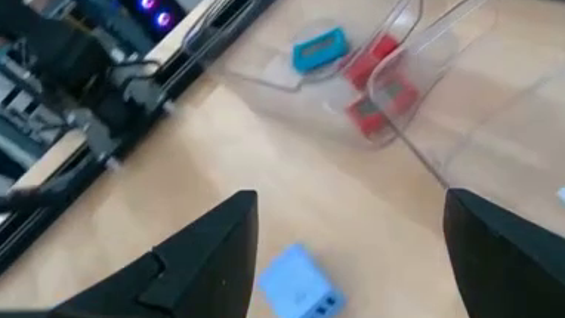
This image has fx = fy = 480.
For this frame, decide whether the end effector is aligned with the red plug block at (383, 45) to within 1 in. No.
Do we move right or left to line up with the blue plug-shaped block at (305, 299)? left
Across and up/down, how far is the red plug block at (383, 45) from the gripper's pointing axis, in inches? 2.5 right, 1.5 down
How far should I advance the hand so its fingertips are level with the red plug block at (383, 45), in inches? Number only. 15.6
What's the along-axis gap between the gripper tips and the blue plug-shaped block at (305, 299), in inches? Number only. 7.5
